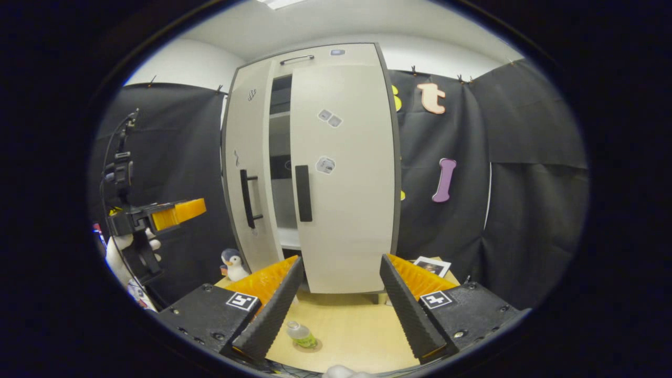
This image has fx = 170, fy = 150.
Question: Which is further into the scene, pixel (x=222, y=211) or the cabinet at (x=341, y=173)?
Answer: pixel (x=222, y=211)

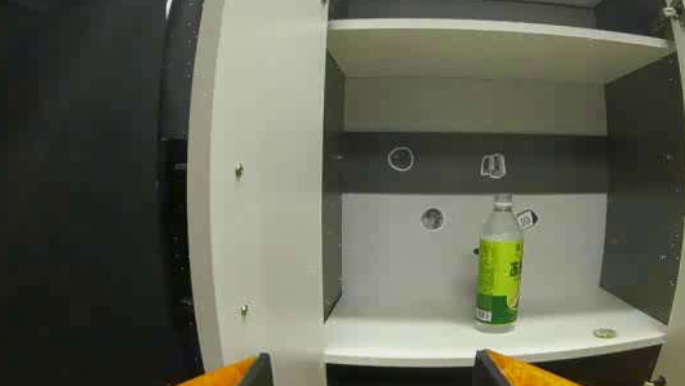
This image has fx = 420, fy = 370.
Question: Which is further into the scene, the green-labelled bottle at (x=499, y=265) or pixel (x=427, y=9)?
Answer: pixel (x=427, y=9)

